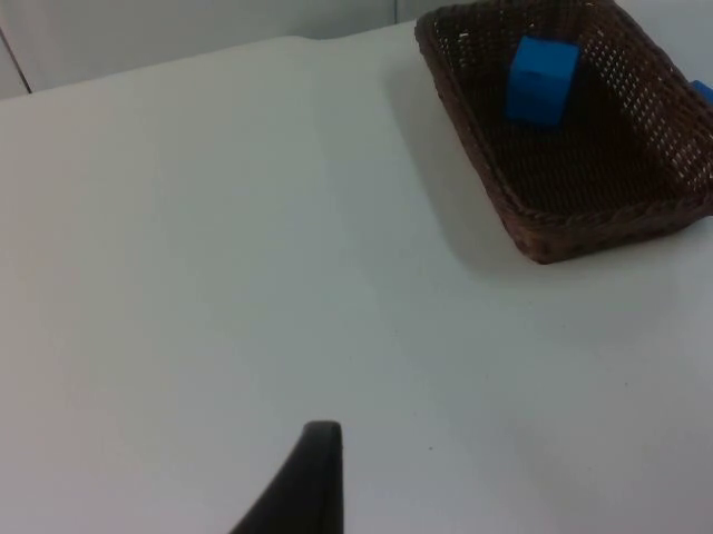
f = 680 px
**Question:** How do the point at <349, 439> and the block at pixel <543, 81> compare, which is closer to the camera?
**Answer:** From the camera's viewpoint, the closer of the point at <349, 439> and the block at pixel <543, 81> is the point at <349, 439>.

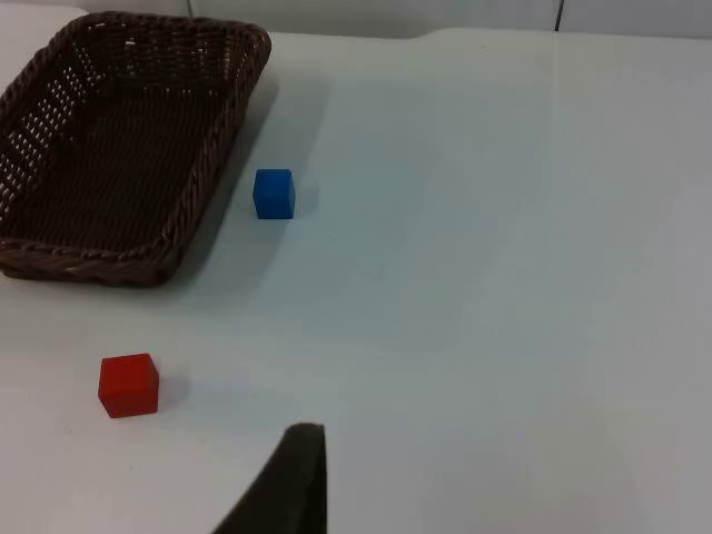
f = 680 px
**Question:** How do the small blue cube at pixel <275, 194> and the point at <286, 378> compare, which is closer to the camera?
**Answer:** From the camera's viewpoint, the closer of the small blue cube at pixel <275, 194> and the point at <286, 378> is the point at <286, 378>.

